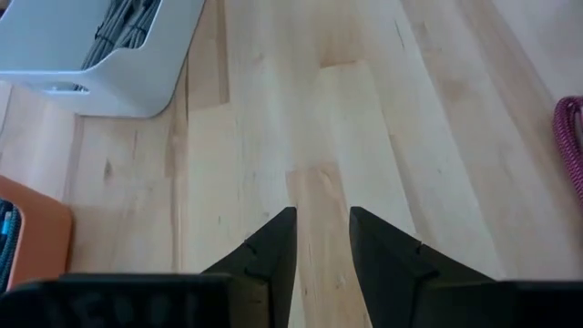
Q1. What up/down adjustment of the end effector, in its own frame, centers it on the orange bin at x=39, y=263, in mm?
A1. Down by 89 mm

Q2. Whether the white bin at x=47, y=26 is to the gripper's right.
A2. No

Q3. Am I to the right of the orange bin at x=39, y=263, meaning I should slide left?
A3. Yes

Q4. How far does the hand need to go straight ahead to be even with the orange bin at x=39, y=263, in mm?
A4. About 85 mm

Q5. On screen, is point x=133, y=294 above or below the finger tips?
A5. Below

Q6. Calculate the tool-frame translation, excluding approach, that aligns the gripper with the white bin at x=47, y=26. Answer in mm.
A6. Left by 257 mm, up by 87 mm

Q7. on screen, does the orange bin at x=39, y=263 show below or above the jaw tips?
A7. Below

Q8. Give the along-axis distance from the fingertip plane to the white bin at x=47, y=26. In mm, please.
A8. About 224 mm

